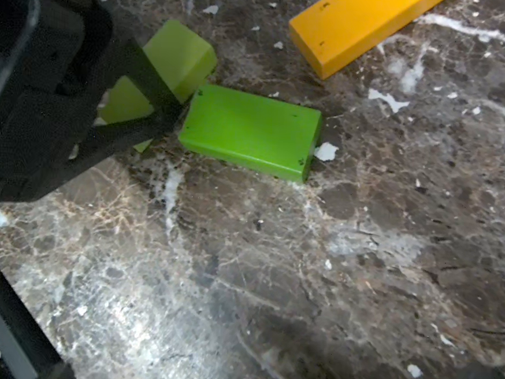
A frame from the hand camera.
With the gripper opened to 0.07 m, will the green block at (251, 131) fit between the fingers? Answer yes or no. yes
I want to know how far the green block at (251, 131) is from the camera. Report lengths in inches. 6.8 in
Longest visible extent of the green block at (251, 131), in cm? 6.0 cm
